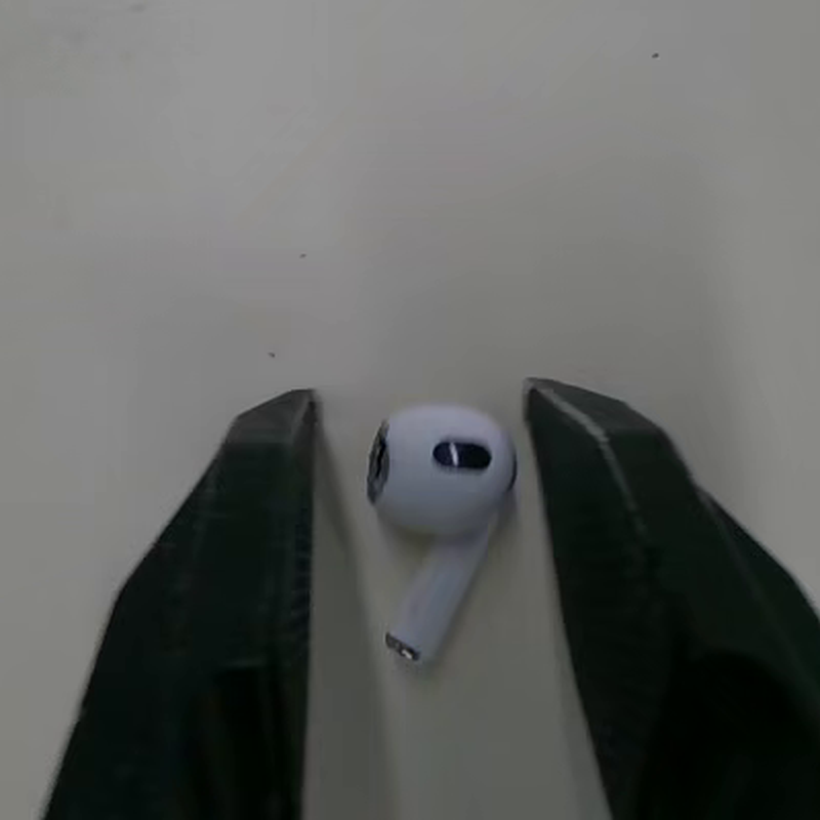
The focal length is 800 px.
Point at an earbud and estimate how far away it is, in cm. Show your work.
Pixel: (441, 476)
Edge pixels: (375, 507), (485, 553)
Size in the image = sqrt((485 - 375)**2 + (553 - 507)**2) = 119 px
Actual size ~ 1.5 cm
Depth = focal length * actual size / size in the image = 800 * 1.5 / 119 = 10.1 cm
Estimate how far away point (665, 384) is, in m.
0.106
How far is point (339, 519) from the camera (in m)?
0.102
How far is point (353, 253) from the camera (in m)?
0.106
